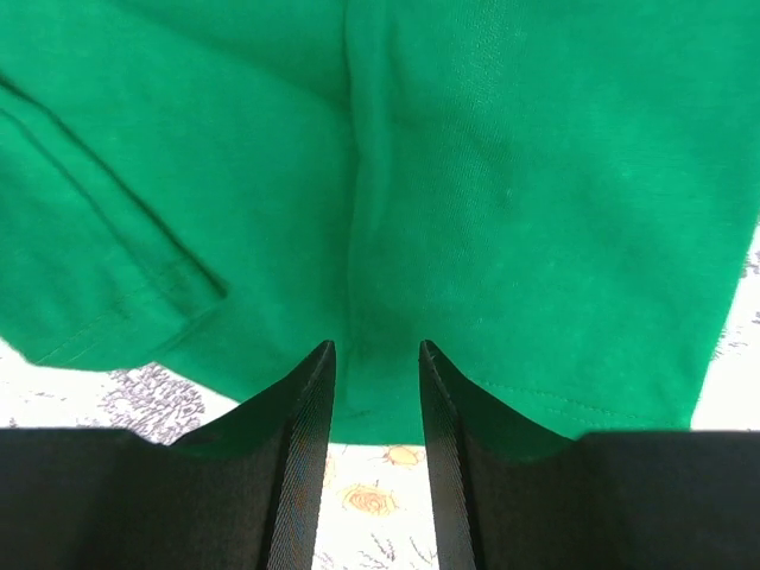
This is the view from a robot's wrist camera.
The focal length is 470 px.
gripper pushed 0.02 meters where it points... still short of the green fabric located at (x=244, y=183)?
yes
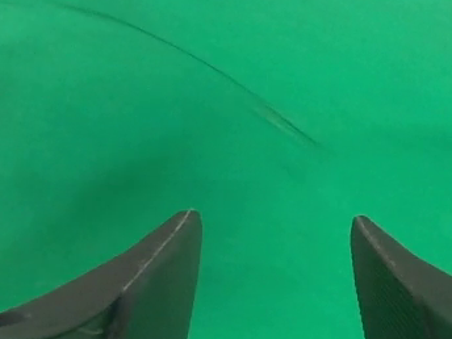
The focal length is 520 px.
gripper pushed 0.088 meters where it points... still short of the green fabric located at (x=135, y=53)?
yes
